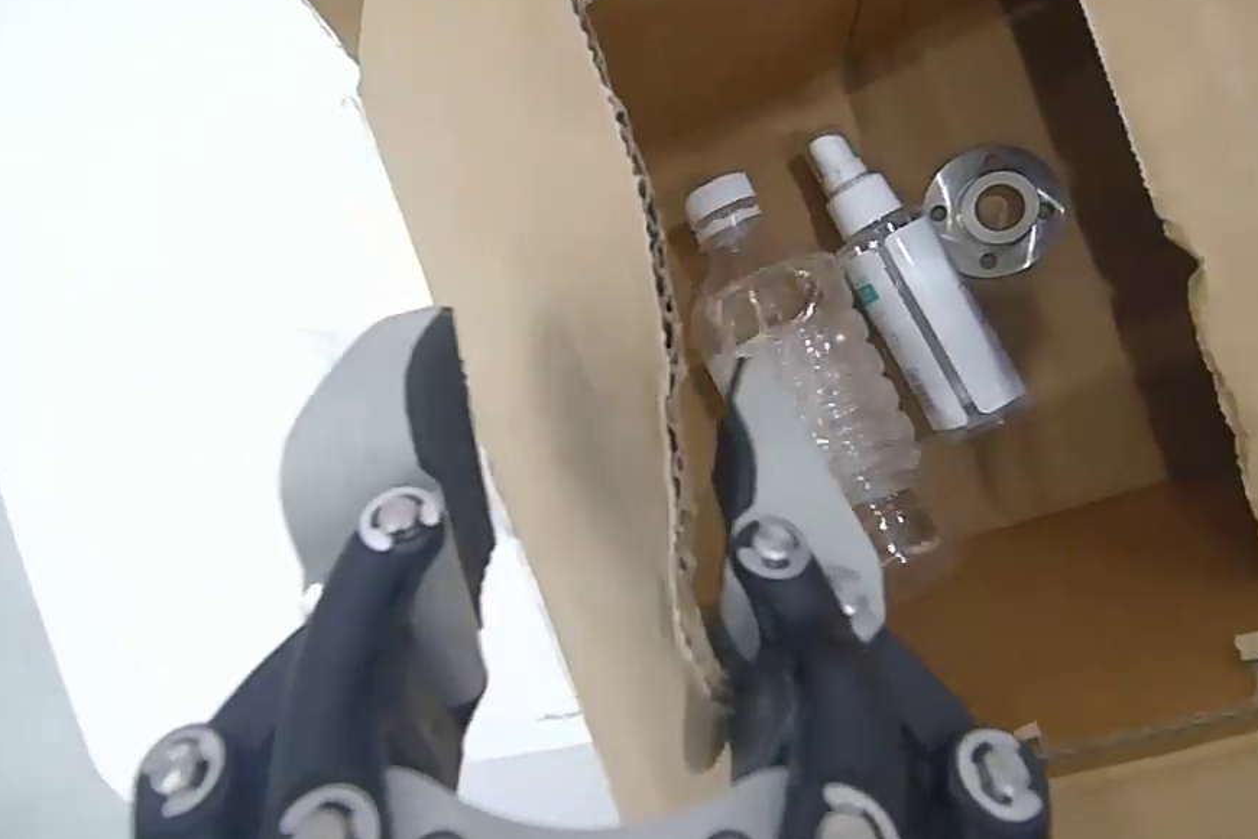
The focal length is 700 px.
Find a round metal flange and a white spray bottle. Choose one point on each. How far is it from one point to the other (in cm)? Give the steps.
Round metal flange: at (997, 209), depth ≈ 29.6 cm
White spray bottle: at (924, 304), depth ≈ 27.4 cm
Difference across the image ≈ 6.2 cm
Depth difference = 29.6 − 27.4 = 2.2 cm
Total distance = √(difference across the image² + depth difference²) = √(6.2² + 2.2²) = 6.6 cm
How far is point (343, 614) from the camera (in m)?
0.077
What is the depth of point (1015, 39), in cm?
29.4
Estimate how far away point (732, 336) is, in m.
0.292
